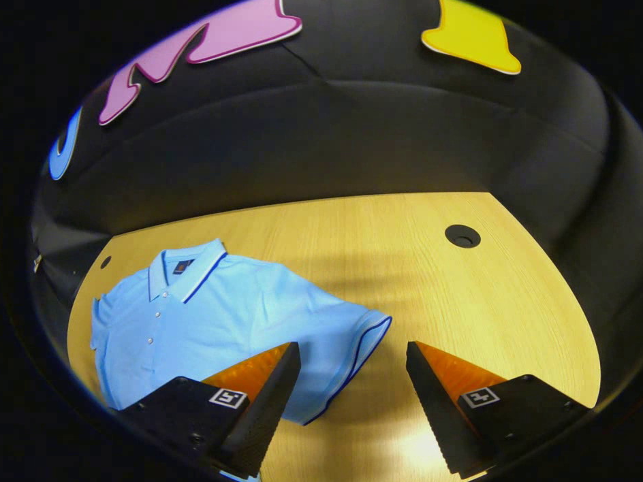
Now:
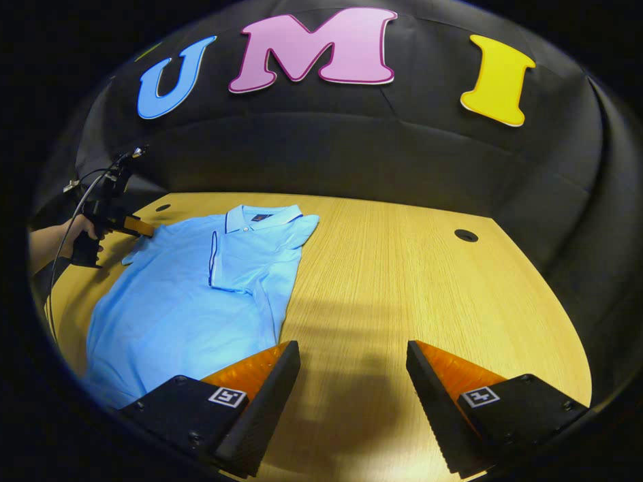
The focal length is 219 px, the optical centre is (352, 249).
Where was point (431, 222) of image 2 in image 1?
[405, 219]
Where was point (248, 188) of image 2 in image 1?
[173, 216]
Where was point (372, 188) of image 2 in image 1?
[314, 184]
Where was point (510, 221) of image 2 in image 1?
[513, 193]
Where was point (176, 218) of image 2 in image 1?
[113, 280]
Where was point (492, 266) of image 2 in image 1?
[504, 293]
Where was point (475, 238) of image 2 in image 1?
[475, 239]
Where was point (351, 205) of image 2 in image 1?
[290, 216]
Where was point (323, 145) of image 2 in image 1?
[226, 145]
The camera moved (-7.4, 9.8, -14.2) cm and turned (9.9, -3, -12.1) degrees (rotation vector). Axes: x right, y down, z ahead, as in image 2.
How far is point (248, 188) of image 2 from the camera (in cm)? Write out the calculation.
Same point in image 1: (173, 216)
Lens distortion: too large to triangulate
Estimated depth ~ 55.1 cm
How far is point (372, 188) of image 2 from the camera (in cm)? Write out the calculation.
Same point in image 1: (314, 184)
Lens distortion: too large to triangulate
Estimated depth ~ 52.0 cm
